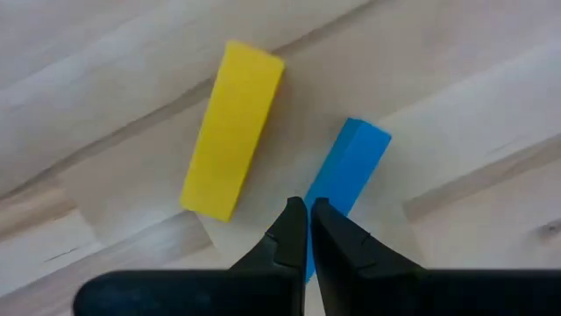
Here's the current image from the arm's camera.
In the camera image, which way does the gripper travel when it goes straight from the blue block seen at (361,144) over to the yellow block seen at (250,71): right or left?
left
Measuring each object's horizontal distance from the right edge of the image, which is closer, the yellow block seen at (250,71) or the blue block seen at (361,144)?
the blue block
